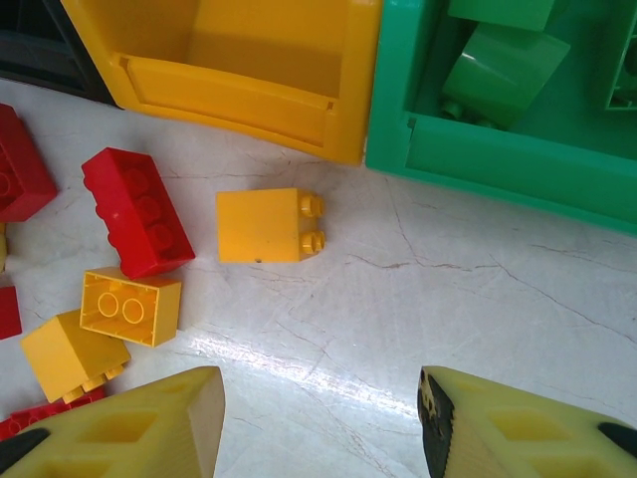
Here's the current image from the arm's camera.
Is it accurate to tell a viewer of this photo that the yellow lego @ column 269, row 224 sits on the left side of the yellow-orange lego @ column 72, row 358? No.
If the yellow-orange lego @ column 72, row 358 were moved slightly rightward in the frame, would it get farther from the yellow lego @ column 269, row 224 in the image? No.
